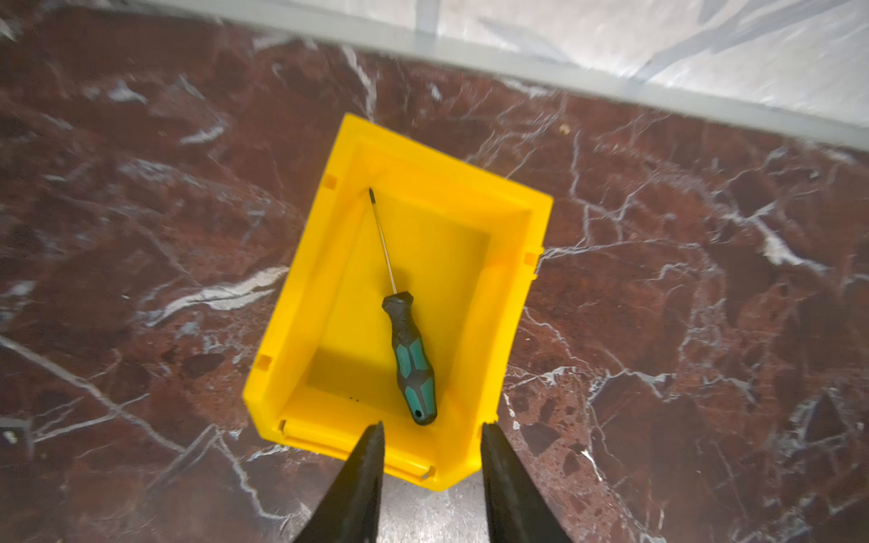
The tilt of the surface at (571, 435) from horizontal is 0°.
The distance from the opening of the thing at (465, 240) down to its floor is 75 mm.
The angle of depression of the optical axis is 82°.
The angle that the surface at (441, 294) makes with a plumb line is 90°.
